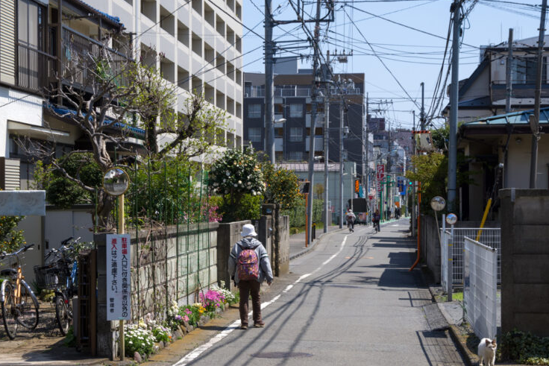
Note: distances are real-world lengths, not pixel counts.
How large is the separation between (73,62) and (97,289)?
1070 cm

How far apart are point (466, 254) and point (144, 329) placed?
20.3ft

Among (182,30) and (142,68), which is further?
(182,30)

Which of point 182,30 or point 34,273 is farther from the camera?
point 182,30

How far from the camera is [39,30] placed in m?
17.6

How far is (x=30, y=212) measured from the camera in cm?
638

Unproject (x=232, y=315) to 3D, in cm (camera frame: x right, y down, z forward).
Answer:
(-84, 263, 1342)

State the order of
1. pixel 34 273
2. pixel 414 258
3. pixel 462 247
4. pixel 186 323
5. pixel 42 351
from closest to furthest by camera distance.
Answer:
pixel 42 351
pixel 186 323
pixel 34 273
pixel 462 247
pixel 414 258

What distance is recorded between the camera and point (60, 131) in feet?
60.2

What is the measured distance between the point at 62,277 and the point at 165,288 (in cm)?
200

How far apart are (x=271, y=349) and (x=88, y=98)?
42.4 feet

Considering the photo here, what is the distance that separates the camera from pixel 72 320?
9.99m

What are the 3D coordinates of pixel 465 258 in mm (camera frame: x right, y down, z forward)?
(3515, 1385, 12469)

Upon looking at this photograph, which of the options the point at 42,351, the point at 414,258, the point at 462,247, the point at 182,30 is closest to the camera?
the point at 42,351

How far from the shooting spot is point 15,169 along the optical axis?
1637 centimetres

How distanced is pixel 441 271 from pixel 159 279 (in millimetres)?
11501

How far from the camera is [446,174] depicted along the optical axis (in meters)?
26.5

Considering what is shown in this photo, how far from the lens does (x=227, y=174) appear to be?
18691 mm

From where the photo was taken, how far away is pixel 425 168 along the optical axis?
93.9 ft

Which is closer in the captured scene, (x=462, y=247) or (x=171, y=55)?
(x=462, y=247)

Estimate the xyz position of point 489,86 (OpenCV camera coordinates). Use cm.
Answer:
(1292, -582, 4089)

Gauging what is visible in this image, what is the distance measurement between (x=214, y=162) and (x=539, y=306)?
12.0 m

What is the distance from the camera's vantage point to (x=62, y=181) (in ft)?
52.0
